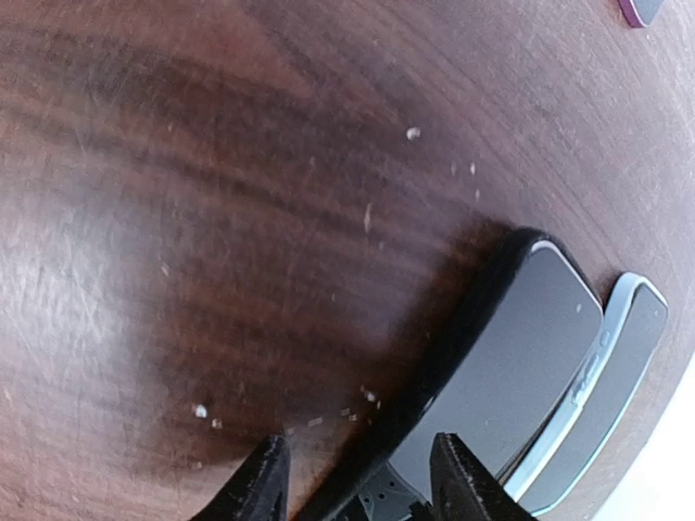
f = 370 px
Q1. Estimate how far the black phone case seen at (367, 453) sits to the left or right of the gripper tips. (in mm)
A1. Right by 3 mm

Q2. How far does the camera sit from the black phone case (mm)?
A2. 104 mm

